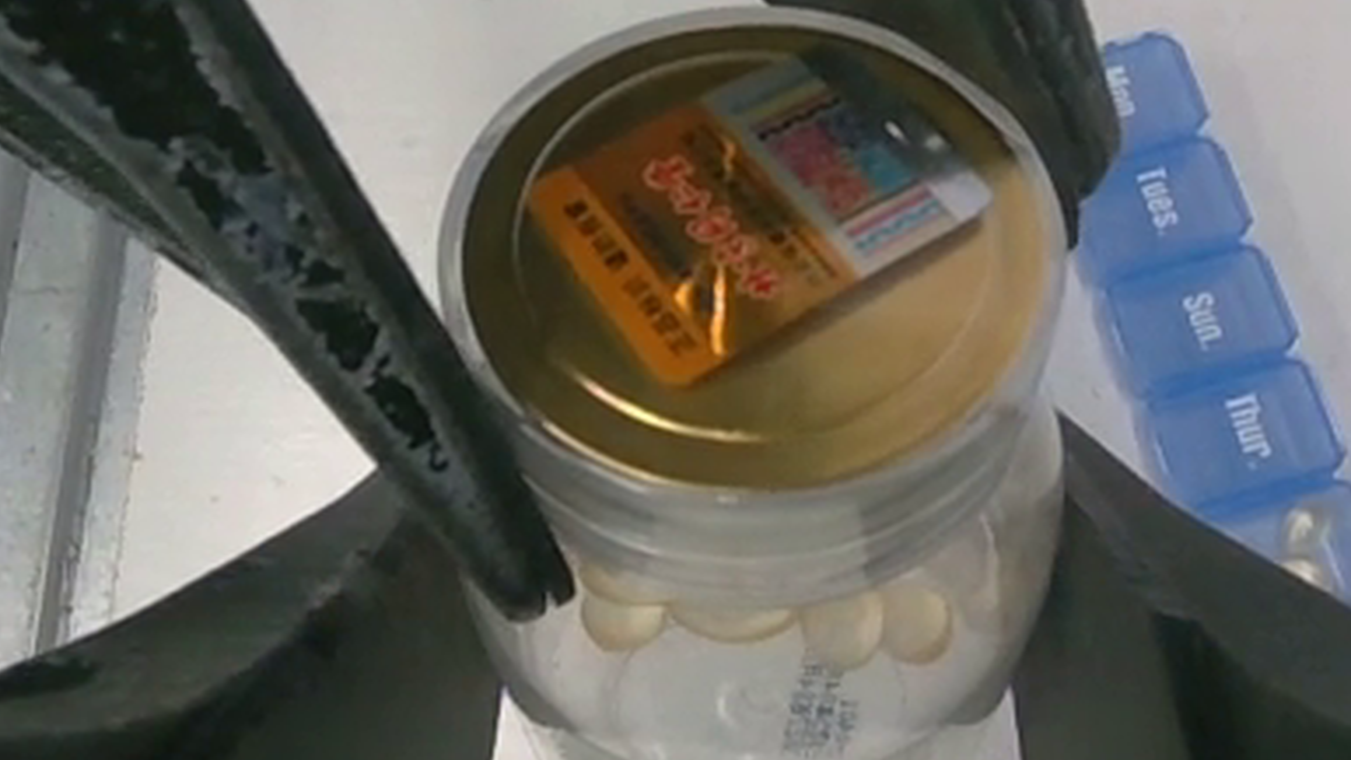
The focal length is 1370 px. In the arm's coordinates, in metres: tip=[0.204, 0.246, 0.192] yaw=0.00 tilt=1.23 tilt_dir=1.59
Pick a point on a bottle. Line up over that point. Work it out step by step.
Bottle: at (754, 236)
Spot straight below the gripper: (762, 426)
Error right in the image ≈ 0.003 m
Error up in the image ≈ -0.003 m
Image right, in the arm's axes = (cos(yaw), sin(yaw)) = (cos(0.00), sin(0.00)) = (1.000, 0.000)
Image up, in the arm's axes = (-sin(yaw), cos(yaw)) = (0.000, 1.000)
Move = error right * image right + error up * image up = 0.003 * (1.000, 0.000) + (-0.003) * (0.000, 1.000) = (0.003, -0.003) m
Target = tip + move = (0.204, 0.246) + (0.003, -0.003) = (0.207, 0.243) m
Length of the move = sqrt(0.003^2 + (-0.003)^2) = 0.004 m
Already lined up (within 0.02 m)? 0.004 < 0.02, so yes
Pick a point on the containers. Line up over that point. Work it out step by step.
Containers: at (1209, 309)
Spot straight below the gripper: (762, 426)
Error right in the image ≈ 0.094 m
Error up in the image ≈ 0.063 m
Image right, in the arm's axes = (cos(yaw), sin(yaw)) = (cos(0.00), sin(0.00)) = (1.000, 0.000)
Image up, in the arm's axes = (-sin(yaw), cos(yaw)) = (0.000, 1.000)
Move = error right * image right + error up * image up = 0.094 * (1.000, 0.000) + 0.063 * (0.000, 1.000) = (0.094, 0.063) m
Target = tip + move = (0.204, 0.246) + (0.094, 0.063) = (0.298, 0.309) m
Length of the move = sqrt(0.094^2 + 0.063^2) = 0.113 m
Already lined up (within 0.02 m)? 0.113 >= 0.02, so no
